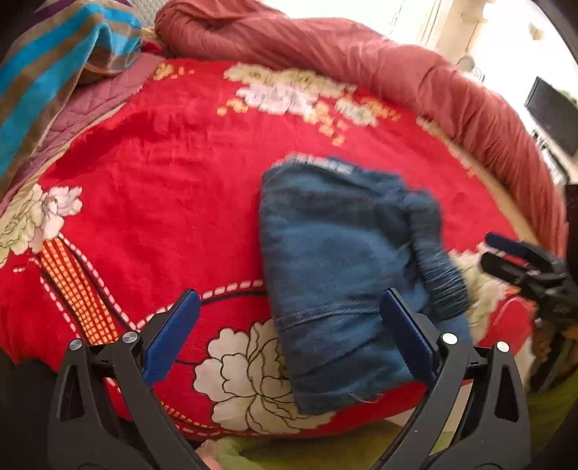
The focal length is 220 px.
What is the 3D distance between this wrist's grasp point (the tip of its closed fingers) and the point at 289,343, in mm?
33

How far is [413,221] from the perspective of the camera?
154 millimetres

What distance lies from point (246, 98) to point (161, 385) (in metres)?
0.42

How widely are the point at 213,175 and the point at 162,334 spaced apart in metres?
0.17

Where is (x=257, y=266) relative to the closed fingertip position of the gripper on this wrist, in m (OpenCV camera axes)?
(-0.022, -0.009, 0.031)

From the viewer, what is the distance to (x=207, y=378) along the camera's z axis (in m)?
0.11

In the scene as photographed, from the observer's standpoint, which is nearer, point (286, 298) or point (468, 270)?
point (286, 298)

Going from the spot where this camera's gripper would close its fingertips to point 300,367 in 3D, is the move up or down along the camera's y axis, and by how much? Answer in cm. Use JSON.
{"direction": "down", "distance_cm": 3.5}

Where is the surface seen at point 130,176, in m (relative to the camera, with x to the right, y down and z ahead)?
(-0.166, -0.058, 0.187)

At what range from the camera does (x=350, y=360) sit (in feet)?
0.30

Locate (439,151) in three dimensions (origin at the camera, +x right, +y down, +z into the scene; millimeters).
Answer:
(387, -204, 447)

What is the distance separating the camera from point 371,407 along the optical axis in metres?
0.12

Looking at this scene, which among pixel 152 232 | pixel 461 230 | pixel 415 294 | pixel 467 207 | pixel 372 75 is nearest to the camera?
pixel 415 294

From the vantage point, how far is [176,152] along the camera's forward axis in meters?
0.23

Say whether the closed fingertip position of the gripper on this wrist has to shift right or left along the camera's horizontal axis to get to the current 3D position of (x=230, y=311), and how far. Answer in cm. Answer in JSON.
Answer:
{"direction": "left", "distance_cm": 3.8}

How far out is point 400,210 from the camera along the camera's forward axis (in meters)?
0.16

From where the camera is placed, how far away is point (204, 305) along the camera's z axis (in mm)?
133

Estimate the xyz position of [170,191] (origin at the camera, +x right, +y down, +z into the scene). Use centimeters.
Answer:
(-11.1, -3.7, 18.7)

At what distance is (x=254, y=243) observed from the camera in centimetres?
17.4

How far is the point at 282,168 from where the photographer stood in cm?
18.6

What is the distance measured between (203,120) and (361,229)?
0.27 meters

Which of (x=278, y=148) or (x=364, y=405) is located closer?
(x=364, y=405)

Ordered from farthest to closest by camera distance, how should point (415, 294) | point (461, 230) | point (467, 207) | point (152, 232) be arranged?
1. point (467, 207)
2. point (461, 230)
3. point (152, 232)
4. point (415, 294)

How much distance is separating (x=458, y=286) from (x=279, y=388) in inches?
5.37

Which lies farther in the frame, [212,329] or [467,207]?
[467,207]

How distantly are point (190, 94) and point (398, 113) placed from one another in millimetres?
547

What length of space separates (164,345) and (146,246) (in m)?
0.10
